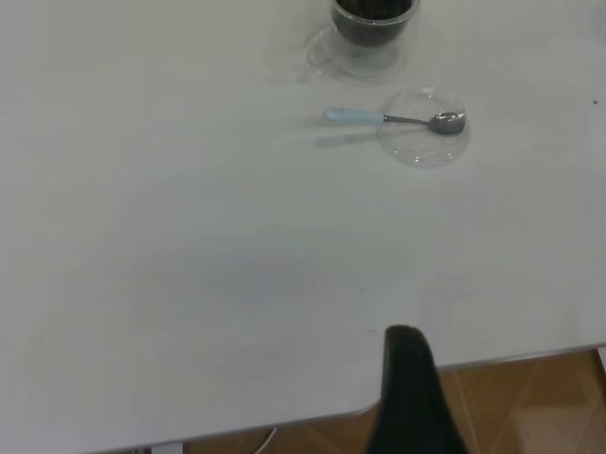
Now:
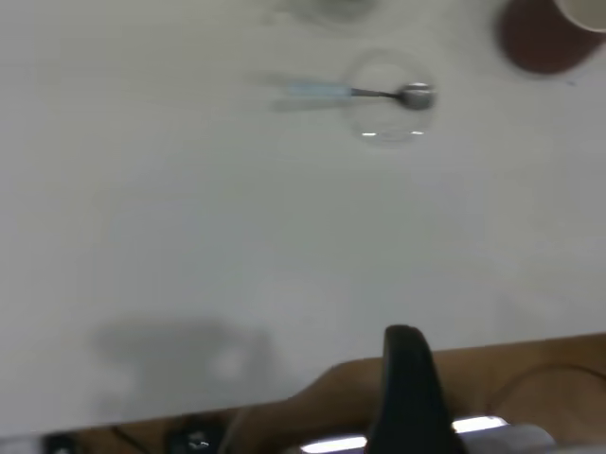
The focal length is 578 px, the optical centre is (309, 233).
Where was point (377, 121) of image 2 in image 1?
[414, 148]
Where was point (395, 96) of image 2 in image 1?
[427, 124]
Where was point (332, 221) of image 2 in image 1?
[383, 237]
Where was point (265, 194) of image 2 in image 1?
[315, 218]
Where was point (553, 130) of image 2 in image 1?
[590, 142]
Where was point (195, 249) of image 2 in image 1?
[252, 271]
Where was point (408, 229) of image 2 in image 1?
[461, 239]
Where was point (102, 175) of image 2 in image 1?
[164, 213]
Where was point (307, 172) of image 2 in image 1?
[353, 196]
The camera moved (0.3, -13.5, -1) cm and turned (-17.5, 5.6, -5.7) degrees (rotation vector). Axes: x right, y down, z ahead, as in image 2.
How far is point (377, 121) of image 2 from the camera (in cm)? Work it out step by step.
Match in image 1: (414, 148)
Lens distortion: small
Without the rotation = (414, 148) rotated by (17.5, -5.6, 5.7) degrees = (381, -35)
Shift in y = -35 - 121 = -156 px
Pixels from centre = -35 - 233 = -268 px
Depth = (focal length × move down - pixels from centre × move ahead) / shift = (578 × (-13.5) - (-268) × (-1)) / (-156) = (-7803 - 268) / (-156) = -8071 / (-156) = 51.7 cm
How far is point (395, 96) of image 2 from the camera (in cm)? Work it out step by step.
Match in image 1: (427, 124)
Lens distortion: small
Without the rotation = (427, 124) rotated by (17.5, -5.6, 5.7) degrees = (399, -61)
Shift in y = -61 - 96 = -157 px
Pixels from centre = -61 - 233 = -294 px
Depth = (focal length × move down - pixels from centre × move ahead) / shift = (578 × (-13.5) - (-294) × (-1)) / (-157) = (-7803 - 294) / (-157) = -8097 / (-157) = 51.6 cm
